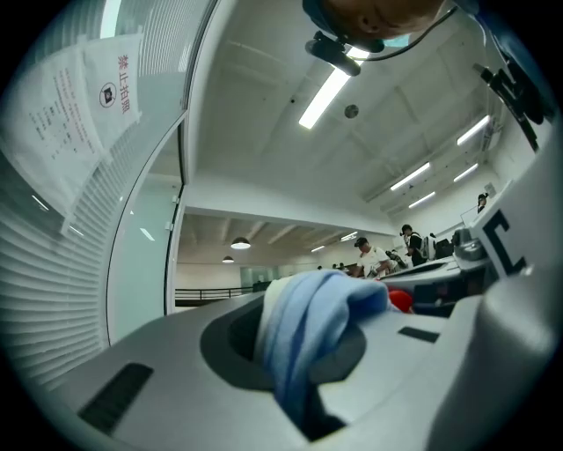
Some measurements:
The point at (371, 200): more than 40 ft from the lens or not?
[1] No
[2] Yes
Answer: 1
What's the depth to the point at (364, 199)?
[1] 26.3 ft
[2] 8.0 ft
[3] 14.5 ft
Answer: 3
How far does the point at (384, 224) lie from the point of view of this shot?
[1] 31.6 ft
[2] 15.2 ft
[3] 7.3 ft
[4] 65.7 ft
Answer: 2
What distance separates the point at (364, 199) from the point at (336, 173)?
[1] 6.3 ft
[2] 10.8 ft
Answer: 1
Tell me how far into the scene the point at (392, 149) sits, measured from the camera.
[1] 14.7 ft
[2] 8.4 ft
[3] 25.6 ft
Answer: 2
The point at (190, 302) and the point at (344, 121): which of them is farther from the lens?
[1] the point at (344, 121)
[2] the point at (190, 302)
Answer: 1
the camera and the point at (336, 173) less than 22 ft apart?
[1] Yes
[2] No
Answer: 1
